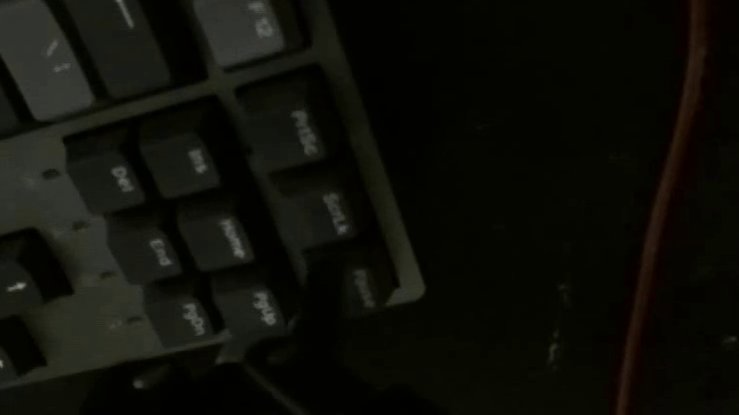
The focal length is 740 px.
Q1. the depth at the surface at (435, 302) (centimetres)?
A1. 20.0 centimetres

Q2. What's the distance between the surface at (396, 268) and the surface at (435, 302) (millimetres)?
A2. 39 millimetres

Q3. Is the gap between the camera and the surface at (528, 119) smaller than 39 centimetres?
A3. Yes

